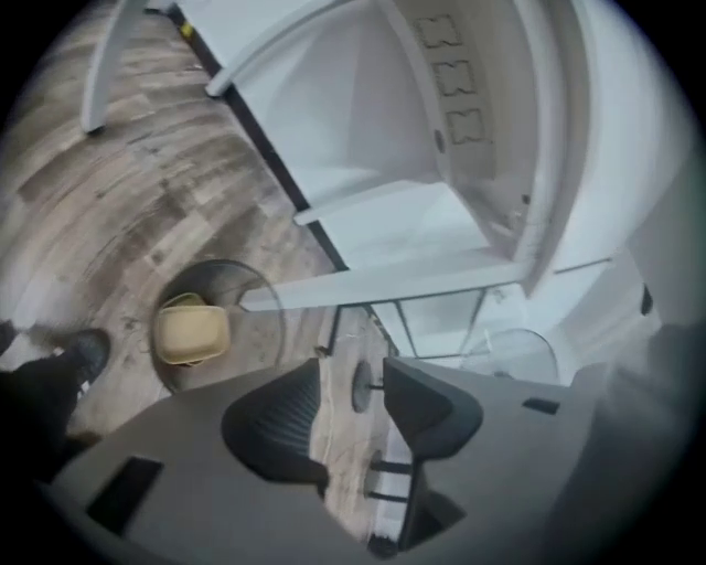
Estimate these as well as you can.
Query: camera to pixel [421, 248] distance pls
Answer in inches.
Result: 36.1 in
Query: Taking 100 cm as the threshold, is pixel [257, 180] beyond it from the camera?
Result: no
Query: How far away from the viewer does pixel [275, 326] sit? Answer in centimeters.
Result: 60.2 cm
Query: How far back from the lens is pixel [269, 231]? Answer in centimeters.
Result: 64.3 cm
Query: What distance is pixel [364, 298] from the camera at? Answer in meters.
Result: 0.337 m
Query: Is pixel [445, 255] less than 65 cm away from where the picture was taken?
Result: yes
